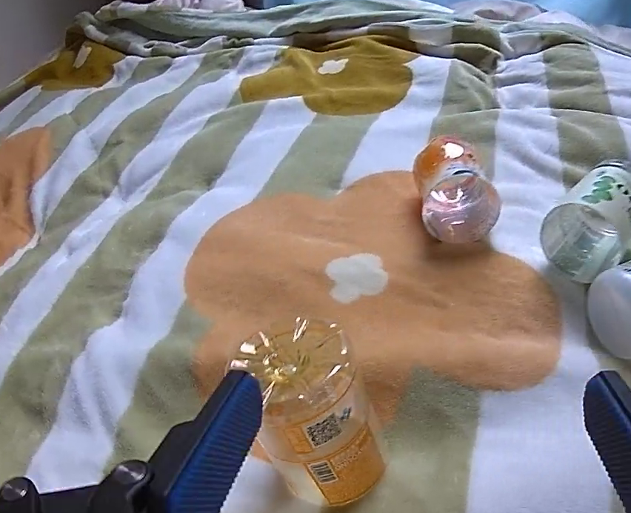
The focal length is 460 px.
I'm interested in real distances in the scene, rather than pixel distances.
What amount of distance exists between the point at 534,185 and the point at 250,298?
0.866ft

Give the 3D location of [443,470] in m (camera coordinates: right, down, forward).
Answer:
(0.060, 0.109, 0.206)

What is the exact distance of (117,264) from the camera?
0.390m

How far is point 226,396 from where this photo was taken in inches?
4.06

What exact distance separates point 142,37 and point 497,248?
780 millimetres

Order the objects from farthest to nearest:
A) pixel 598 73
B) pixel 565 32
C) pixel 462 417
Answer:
pixel 565 32, pixel 598 73, pixel 462 417

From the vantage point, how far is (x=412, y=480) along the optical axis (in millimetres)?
205

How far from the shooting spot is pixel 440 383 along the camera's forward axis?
0.811 feet

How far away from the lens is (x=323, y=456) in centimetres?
18.5

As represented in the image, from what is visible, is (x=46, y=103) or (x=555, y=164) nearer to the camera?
(x=555, y=164)

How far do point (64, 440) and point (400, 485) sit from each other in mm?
224

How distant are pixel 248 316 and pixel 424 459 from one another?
0.157 metres

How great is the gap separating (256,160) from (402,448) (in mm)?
339

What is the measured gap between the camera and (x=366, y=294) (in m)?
0.313

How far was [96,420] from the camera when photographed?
0.270 m

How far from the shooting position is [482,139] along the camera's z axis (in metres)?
0.436

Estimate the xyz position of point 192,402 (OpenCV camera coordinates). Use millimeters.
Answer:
(-80, 90, 271)

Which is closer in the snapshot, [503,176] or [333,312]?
[333,312]

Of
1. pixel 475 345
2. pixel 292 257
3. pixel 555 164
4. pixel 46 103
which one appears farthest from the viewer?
pixel 46 103

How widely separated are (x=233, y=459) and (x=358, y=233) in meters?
0.279

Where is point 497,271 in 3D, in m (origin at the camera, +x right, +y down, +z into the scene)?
(0.128, 0.011, 0.305)

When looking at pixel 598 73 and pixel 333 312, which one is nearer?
pixel 333 312

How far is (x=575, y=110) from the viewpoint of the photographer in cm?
44.0
